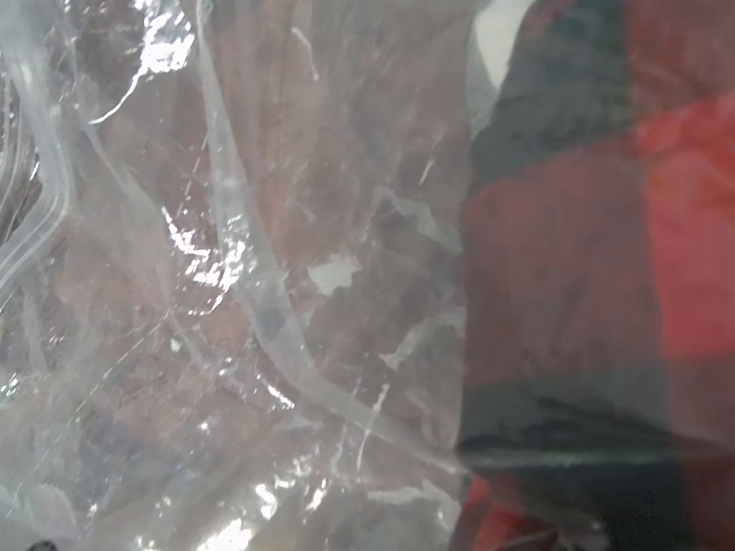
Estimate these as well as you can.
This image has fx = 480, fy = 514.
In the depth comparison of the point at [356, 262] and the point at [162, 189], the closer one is the point at [356, 262].
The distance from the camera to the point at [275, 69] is 20.8 cm.
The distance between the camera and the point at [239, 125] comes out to 21.0 cm.
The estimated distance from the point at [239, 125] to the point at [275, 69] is 2.8 cm.
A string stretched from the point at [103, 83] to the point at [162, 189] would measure 7.0 cm.
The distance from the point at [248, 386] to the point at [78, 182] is 13.8 cm.
